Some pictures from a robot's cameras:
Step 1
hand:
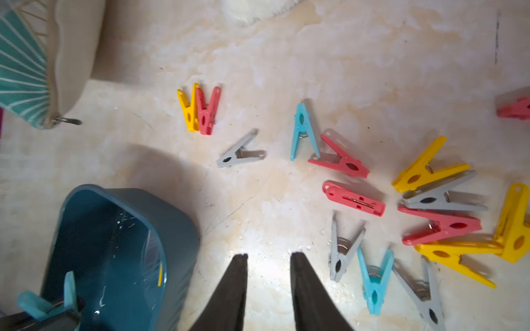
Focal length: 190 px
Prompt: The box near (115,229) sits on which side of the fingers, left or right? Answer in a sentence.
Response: I'm going with left.

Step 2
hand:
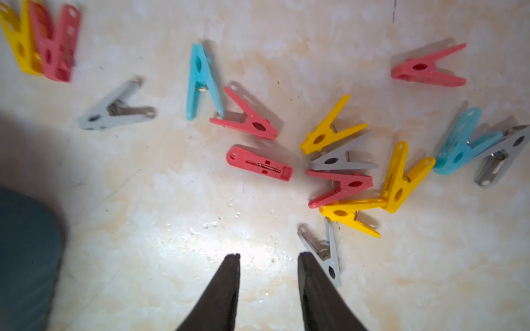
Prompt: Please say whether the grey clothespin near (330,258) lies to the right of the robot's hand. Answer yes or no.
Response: yes

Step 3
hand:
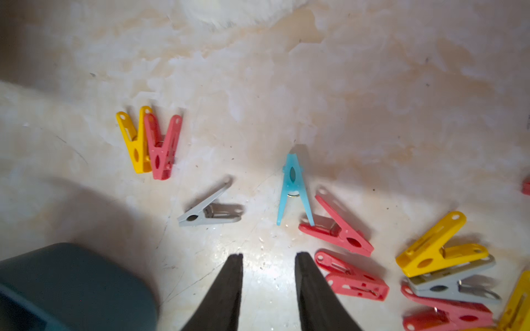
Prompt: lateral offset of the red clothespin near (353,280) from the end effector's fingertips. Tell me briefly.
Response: Close to 5.7 cm to the right.

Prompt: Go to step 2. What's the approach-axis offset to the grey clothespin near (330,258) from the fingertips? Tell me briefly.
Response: 5.1 cm forward.

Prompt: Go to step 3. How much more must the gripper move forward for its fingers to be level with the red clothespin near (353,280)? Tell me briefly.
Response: Approximately 2.3 cm.

